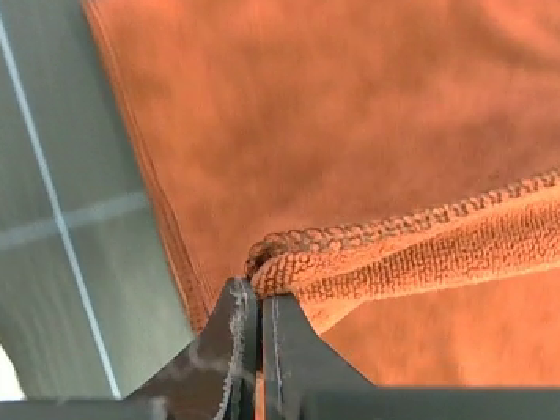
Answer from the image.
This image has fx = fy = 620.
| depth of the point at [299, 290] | 6 in. |
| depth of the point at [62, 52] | 11 in. |
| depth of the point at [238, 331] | 4 in. |
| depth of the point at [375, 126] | 12 in. |
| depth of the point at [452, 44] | 12 in. |
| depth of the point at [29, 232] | 11 in. |
